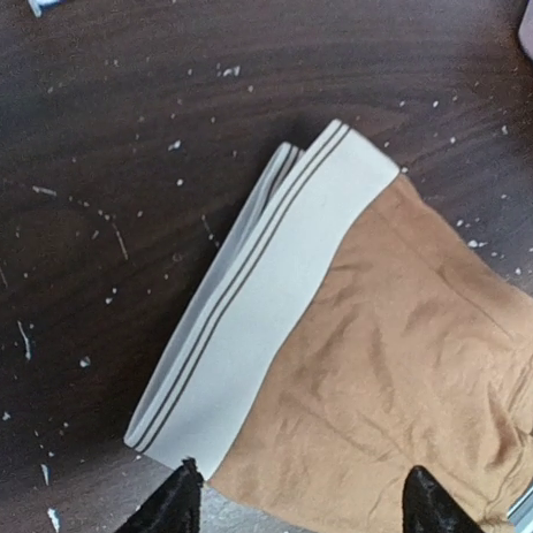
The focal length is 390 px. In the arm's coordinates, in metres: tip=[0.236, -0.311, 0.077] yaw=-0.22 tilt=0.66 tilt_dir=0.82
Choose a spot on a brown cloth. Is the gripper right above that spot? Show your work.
Brown cloth: pixel (417, 359)
Where the gripper would land: (248, 431)
Gap right in the image ≈ 0.084 m
Gap up in the image ≈ 0.027 m
Image right, in the arm's axes = (cos(yaw), sin(yaw)) = (cos(-0.22), sin(-0.22)) = (0.976, -0.218)
Image up, in the arm's axes = (-sin(yaw), cos(yaw)) = (0.218, 0.976)
Move = gap right × image right + gap up × image up = 0.084 × (0.976, -0.218) + 0.027 × (0.218, 0.976) = (0.088, 0.008) m
Goal = tip + move = (0.236, -0.311) + (0.088, 0.008) = (0.324, -0.303) m
Distance to move = √(0.088² + 0.008²) = 0.088 m
Lined up (within 0.02 m)? 0.088 ≥ 0.02, so no
